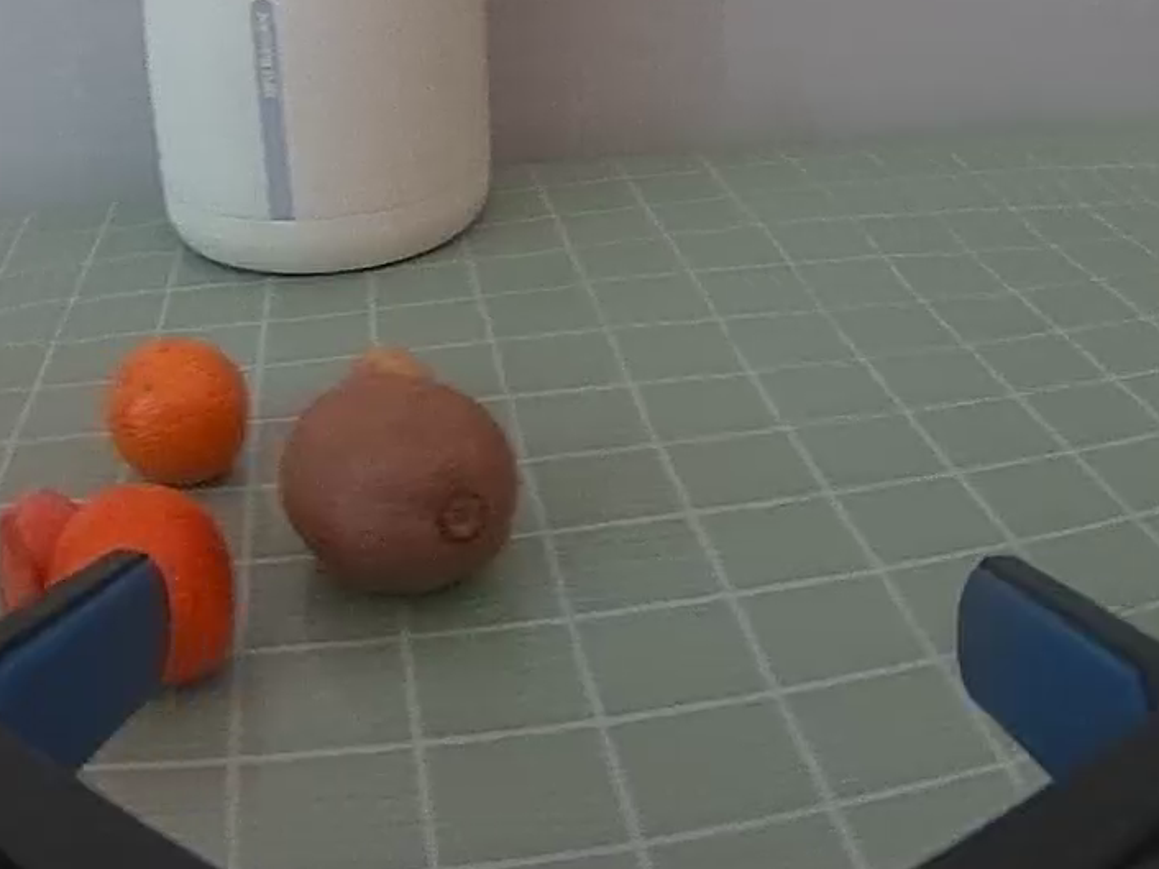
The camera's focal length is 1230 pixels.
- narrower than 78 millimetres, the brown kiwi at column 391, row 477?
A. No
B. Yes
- B
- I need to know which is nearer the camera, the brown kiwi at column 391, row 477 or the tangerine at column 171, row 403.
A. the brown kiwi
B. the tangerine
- A
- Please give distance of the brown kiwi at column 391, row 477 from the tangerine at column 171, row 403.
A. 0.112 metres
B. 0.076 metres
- B
